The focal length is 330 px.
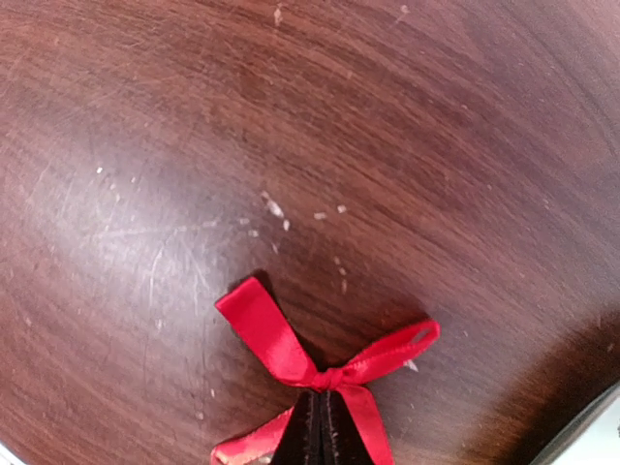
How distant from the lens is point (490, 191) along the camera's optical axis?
0.086 meters

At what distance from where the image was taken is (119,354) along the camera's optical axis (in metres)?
0.090

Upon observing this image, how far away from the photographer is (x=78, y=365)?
0.299 ft

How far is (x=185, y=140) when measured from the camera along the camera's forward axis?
0.080 meters

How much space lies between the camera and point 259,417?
3.79 inches

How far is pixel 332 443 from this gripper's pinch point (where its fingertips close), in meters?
0.028

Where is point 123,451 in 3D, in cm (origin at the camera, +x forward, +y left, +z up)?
(9.9, 8.0, -9.2)

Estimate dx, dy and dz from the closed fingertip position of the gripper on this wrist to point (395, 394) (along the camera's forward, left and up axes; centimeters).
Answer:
(0.4, -2.5, 0.1)

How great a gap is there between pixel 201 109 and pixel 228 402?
8.9 cm

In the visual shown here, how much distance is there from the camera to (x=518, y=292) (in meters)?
0.092

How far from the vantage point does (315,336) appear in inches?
3.60

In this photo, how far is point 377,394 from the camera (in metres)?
0.096

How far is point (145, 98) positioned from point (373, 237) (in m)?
0.074

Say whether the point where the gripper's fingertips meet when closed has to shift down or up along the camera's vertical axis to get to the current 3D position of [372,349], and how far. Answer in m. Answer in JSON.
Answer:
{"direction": "up", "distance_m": 0.020}

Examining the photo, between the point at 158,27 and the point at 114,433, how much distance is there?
0.145 meters

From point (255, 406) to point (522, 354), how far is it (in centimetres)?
9.6

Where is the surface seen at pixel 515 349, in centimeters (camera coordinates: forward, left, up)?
(9.6, -7.1, -4.2)

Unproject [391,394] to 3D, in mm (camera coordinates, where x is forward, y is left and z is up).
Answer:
(97, -25, -54)

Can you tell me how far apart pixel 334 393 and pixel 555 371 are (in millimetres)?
94

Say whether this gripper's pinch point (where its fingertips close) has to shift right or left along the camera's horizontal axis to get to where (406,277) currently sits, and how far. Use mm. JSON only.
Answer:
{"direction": "right", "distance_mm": 24}

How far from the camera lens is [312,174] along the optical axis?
3.28 inches

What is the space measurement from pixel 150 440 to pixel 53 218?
3.48 inches
